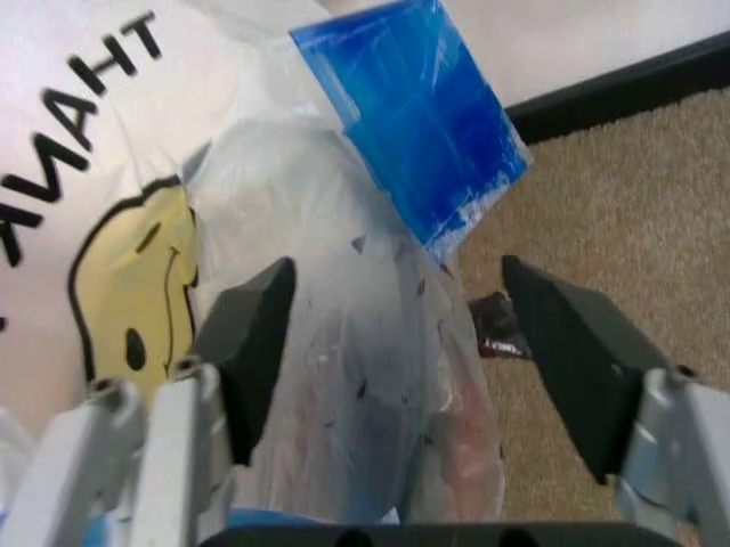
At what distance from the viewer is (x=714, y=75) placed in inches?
13.38

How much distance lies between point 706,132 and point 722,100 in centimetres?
2.7

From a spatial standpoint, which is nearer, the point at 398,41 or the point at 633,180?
the point at 398,41

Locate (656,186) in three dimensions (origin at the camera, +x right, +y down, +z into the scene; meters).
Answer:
(0.284, -0.063, 0.350)

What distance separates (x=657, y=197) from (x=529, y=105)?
137 mm

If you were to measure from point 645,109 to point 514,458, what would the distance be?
0.29m

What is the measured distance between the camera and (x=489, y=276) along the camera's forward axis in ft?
1.33

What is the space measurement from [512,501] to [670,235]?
23.2 centimetres

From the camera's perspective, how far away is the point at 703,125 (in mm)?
345

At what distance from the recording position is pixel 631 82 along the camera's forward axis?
353mm

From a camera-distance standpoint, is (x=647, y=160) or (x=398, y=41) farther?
(x=647, y=160)

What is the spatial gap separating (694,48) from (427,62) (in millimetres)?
345

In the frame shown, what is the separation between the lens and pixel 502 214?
41.8cm

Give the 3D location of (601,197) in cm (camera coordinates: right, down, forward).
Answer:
(24.5, -5.8, 37.2)

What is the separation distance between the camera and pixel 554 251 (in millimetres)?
378

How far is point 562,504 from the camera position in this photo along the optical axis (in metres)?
0.31

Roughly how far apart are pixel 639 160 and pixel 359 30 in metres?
0.37

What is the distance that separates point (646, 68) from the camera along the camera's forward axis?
0.34 m

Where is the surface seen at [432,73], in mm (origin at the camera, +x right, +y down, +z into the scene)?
(26, -54, 133)

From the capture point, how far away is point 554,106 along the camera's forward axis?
38.4 centimetres
